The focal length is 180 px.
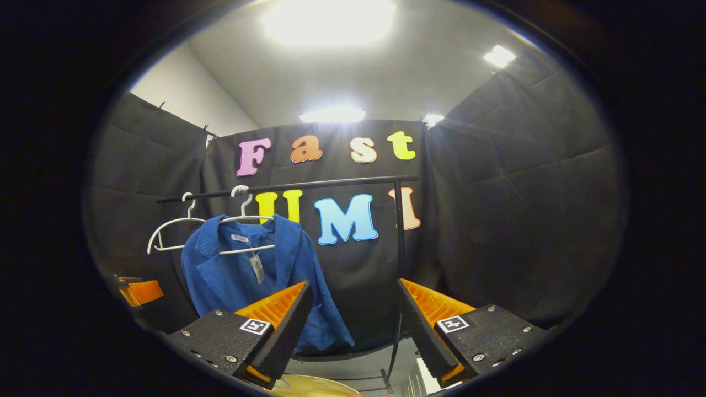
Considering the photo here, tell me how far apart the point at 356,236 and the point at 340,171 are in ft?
1.616

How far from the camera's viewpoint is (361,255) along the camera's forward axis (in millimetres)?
1002

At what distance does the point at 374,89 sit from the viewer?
2.496m

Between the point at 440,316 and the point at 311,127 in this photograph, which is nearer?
the point at 440,316

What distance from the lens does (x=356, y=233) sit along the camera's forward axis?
3.363 feet

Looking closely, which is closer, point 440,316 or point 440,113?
point 440,316

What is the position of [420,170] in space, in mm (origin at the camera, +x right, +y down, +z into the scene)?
(465, -266, 1179)

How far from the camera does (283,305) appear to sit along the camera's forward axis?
102 millimetres

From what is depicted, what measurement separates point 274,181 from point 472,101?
56.15 inches

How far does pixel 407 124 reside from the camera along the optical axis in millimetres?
1290

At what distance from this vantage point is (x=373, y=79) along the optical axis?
2241mm

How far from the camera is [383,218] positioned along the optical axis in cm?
105.8

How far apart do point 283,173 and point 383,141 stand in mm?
765

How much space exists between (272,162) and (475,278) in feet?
5.055

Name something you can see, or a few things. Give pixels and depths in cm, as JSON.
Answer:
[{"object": "blue corduroy jacket", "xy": [259, 281], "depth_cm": 39.3}]

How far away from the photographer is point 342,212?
3.476ft

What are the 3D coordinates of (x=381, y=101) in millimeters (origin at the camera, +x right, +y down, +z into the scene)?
(511, -2205, 2849)

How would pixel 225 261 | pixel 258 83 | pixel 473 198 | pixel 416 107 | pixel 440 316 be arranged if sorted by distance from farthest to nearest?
pixel 416 107, pixel 258 83, pixel 473 198, pixel 225 261, pixel 440 316
